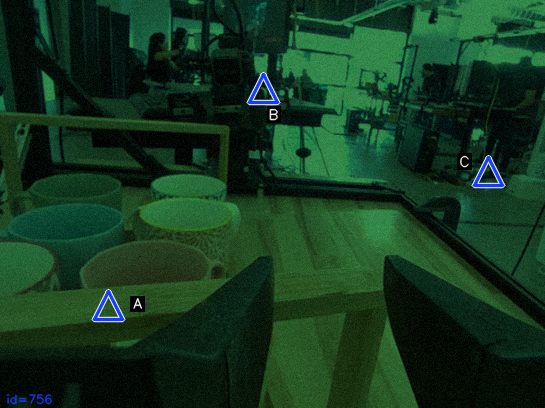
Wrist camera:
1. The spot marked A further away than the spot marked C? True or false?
false
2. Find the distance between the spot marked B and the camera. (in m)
Approximately 0.59 metres.
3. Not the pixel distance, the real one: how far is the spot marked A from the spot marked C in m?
4.93 metres or so.
